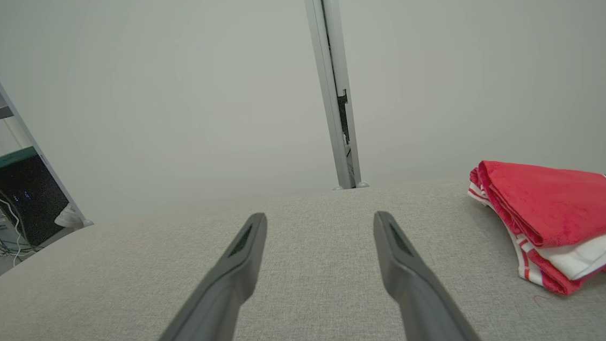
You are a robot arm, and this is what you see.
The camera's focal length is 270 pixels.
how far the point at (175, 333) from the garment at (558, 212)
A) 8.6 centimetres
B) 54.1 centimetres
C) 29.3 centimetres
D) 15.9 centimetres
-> C)
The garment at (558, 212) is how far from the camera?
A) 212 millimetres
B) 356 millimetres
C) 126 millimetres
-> A)
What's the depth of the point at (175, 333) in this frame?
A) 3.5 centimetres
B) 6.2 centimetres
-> B)
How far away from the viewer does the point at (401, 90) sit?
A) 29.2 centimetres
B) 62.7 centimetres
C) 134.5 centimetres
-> B)
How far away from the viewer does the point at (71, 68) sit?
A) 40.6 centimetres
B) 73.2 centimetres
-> B)
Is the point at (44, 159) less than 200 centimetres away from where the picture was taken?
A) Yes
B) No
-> A)
